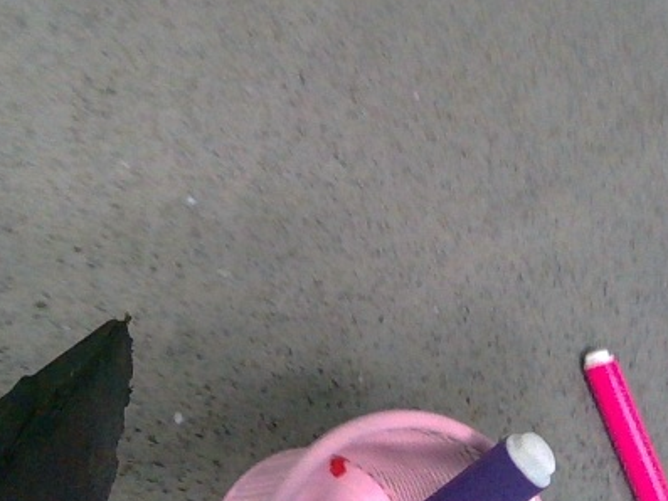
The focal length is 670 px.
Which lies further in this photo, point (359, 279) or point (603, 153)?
point (603, 153)

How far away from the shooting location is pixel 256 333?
28.6 centimetres

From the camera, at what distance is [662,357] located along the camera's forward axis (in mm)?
350

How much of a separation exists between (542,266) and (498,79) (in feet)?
0.389

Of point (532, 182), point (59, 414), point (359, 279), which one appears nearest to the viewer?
point (59, 414)

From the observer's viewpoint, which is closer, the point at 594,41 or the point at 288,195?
the point at 288,195

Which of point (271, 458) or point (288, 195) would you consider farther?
point (288, 195)

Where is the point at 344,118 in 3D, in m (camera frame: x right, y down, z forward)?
(0.005, -0.068, 0.344)

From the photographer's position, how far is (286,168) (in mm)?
321

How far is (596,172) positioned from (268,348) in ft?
0.736

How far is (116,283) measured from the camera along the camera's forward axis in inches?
10.83

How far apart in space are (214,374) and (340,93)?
161mm

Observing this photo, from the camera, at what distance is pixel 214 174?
0.308 m

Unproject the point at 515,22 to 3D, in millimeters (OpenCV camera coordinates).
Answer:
(115, -145, 417)

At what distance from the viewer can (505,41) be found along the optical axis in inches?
16.02

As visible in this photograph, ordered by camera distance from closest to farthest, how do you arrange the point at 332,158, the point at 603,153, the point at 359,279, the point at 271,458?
the point at 271,458 < the point at 359,279 < the point at 332,158 < the point at 603,153

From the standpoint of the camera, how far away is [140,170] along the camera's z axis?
297 mm

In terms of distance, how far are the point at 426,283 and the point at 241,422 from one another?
4.31 inches

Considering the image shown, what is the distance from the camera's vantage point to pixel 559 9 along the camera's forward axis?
1.430 ft

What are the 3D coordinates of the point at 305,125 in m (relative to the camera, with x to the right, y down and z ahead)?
(-0.014, -0.063, 0.335)

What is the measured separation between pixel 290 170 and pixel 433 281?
0.285 feet

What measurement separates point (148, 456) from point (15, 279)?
8.6cm

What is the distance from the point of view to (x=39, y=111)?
0.292 meters
